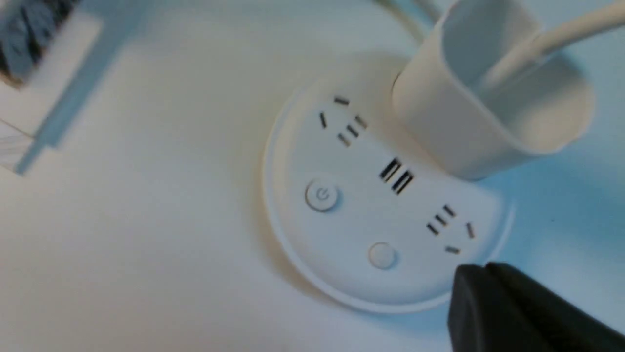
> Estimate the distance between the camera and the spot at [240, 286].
Around 23.2 centimeters.
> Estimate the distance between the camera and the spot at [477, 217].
Around 22.3 centimeters.
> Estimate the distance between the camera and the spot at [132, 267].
Around 22.5 centimeters.
